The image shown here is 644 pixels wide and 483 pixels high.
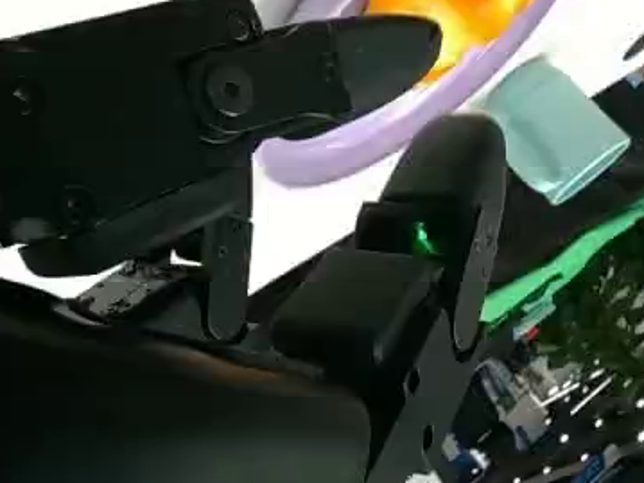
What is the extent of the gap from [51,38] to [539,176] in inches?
19.08

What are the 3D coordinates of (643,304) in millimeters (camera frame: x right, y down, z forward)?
(1934, 381, 4088)

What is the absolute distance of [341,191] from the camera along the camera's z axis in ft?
1.712

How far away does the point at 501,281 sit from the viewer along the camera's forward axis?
1034 mm

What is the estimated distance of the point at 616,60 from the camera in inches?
27.61

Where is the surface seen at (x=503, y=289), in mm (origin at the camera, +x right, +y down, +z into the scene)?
(272, 73, 1040)

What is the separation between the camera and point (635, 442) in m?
4.521

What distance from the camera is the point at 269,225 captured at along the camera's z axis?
1.606 feet

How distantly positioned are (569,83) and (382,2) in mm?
290

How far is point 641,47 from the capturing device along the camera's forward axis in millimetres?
722

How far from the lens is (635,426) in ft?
14.868

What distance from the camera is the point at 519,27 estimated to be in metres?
0.394

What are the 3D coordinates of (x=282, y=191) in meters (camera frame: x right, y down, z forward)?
(-0.024, -0.032, 0.452)

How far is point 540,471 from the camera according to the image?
4642 mm
